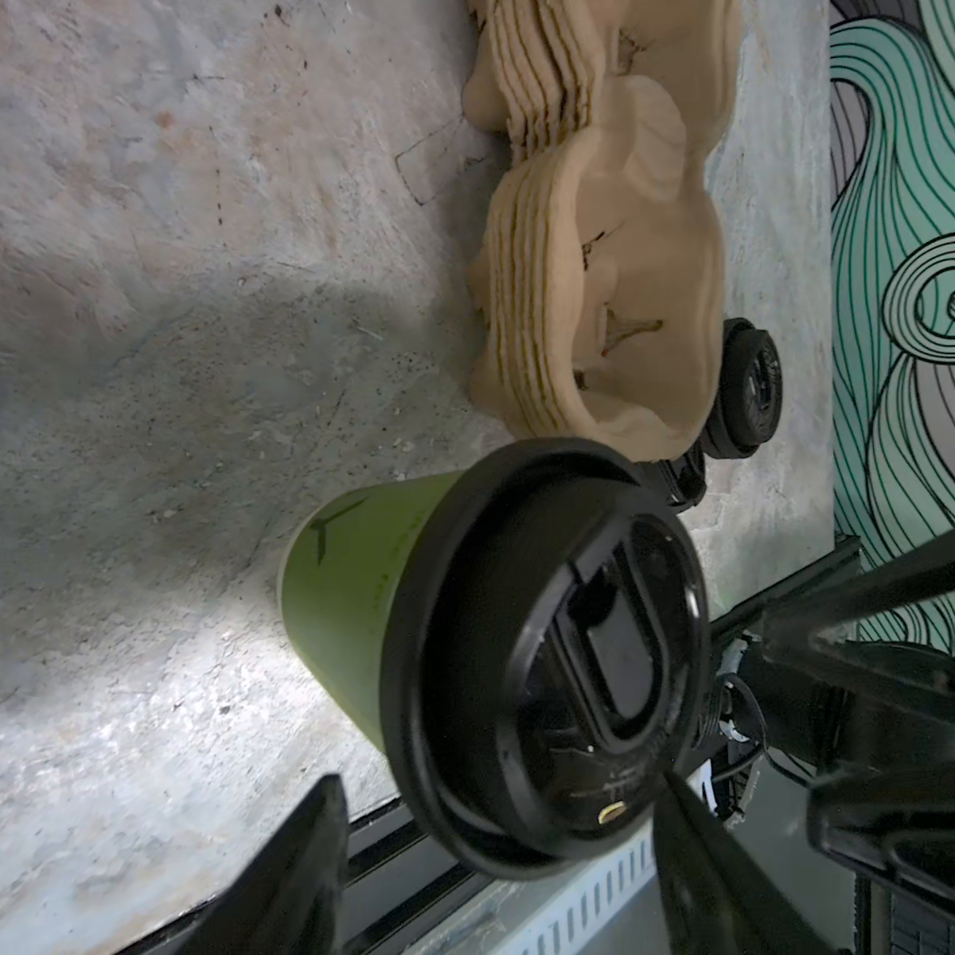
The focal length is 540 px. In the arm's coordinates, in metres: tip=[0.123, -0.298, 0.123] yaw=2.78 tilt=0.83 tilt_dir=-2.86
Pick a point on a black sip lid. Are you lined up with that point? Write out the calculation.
Black sip lid: pixel (547, 638)
Where the gripper would land if it went straight down: (496, 802)
Offset right in the picture ≈ 0.006 m
Offset up in the picture ≈ 0.027 m
Picture right, in the arm's axes = (cos(yaw), sin(yaw)) = (cos(2.78), sin(2.78)) = (-0.935, 0.354)
Picture up, in the arm's axes = (-sin(yaw), cos(yaw)) = (-0.354, -0.935)
Move = offset right × picture right + offset up × picture up = 0.006 × (-0.935, 0.354) + 0.027 × (-0.354, -0.935) = (-0.015, -0.023) m
Goal = tip + move = (0.123, -0.298) + (-0.015, -0.023) = (0.108, -0.321) m
Distance to move = √((-0.015)² + (-0.023)²) = 0.027 m
Lined up (within 0.02 m)? 0.027 ≥ 0.02, so no
